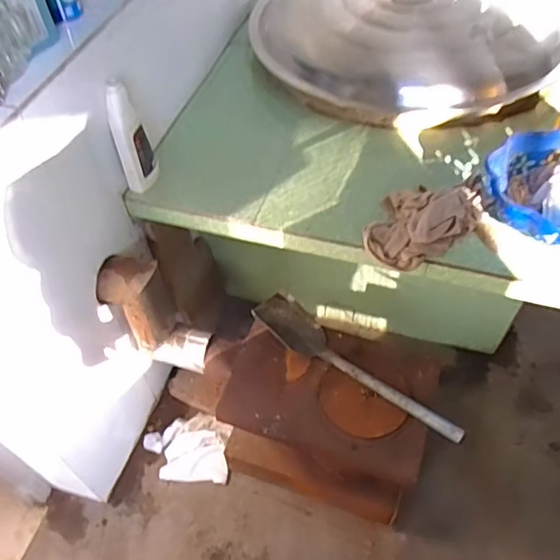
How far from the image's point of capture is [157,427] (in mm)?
1449

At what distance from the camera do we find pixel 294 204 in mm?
1052

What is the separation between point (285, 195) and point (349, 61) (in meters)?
0.501

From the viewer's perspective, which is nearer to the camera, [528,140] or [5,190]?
[5,190]

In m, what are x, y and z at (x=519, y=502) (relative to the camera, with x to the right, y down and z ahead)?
(0.636, 0.593, 1.390)

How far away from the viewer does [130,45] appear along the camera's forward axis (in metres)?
1.106

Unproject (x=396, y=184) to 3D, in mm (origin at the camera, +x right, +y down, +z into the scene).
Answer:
(222, -181, 1053)

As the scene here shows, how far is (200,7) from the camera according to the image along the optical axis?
1250 mm

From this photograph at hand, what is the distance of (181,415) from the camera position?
1461 millimetres

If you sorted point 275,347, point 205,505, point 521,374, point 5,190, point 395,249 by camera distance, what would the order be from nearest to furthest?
point 5,190
point 395,249
point 275,347
point 205,505
point 521,374

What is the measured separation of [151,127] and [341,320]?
2.685ft

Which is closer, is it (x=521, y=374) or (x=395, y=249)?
(x=395, y=249)

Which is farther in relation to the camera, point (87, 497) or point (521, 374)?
point (521, 374)

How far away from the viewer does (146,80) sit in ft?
3.812

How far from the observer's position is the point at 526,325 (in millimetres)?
1752

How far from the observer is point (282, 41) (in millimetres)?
1363

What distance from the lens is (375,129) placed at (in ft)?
3.934

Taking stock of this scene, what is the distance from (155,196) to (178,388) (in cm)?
61.3

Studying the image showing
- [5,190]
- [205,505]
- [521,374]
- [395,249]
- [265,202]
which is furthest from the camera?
[521,374]

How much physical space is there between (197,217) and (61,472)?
2.378 feet

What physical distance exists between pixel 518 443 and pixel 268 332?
0.805 metres

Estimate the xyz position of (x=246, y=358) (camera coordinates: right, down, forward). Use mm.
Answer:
(-77, 177, 1161)

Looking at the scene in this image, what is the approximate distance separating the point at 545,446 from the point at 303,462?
0.692m
